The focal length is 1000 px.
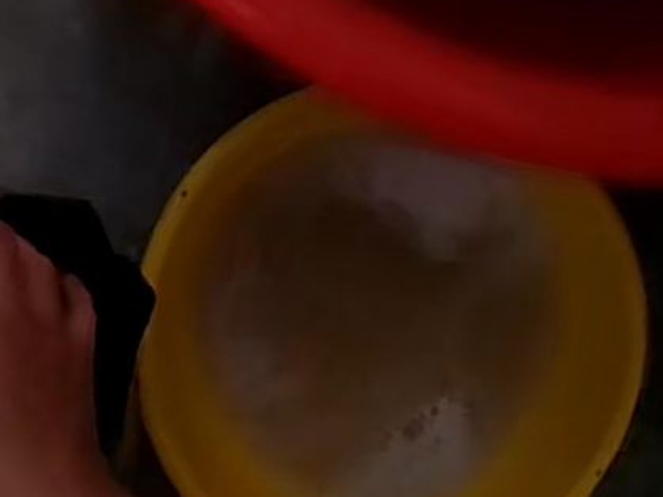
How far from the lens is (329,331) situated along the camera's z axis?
797mm

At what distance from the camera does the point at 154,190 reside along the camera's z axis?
0.79 meters

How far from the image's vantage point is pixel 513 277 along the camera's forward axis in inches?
30.69

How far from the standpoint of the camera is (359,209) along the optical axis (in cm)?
77.3

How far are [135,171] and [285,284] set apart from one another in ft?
0.49

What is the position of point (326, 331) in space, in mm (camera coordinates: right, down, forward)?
(-4, 67, 796)

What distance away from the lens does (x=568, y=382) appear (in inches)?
29.89

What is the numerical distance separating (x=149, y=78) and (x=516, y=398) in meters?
0.38

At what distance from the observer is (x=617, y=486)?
867mm

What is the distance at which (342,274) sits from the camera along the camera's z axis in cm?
79.0

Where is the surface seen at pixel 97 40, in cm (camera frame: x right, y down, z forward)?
(-18.2, -16.0, 79.1)

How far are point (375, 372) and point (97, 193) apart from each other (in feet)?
0.85

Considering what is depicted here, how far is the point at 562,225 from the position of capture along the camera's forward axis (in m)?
0.77

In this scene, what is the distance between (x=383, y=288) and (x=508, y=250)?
0.332 ft

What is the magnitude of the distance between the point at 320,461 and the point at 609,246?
0.911 feet

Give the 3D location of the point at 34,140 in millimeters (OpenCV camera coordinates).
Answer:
(-228, -82, 772)

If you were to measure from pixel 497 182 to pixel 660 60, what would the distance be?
33.6 cm

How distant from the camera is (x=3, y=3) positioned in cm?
77.9
